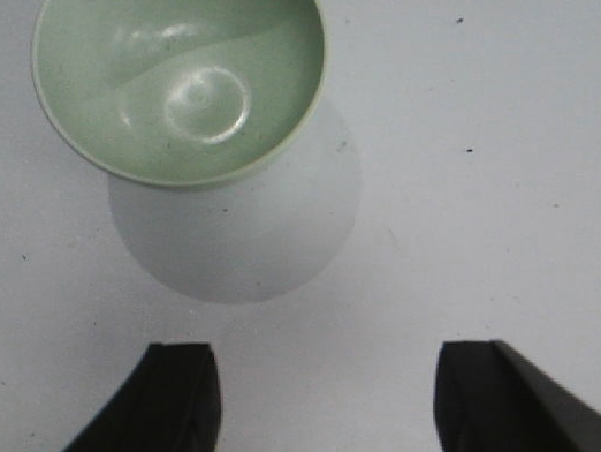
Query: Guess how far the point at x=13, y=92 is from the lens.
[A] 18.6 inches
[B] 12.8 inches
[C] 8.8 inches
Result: [B] 12.8 inches
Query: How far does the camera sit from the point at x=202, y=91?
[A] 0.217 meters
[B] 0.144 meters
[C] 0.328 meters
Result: [C] 0.328 meters
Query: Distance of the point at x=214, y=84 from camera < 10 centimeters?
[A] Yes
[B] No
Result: [B] No
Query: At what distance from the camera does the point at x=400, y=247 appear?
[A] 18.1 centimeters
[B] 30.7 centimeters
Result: [B] 30.7 centimeters
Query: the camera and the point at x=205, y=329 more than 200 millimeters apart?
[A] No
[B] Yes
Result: [B] Yes
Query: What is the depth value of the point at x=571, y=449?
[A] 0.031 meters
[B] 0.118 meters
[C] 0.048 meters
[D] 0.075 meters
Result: [D] 0.075 meters
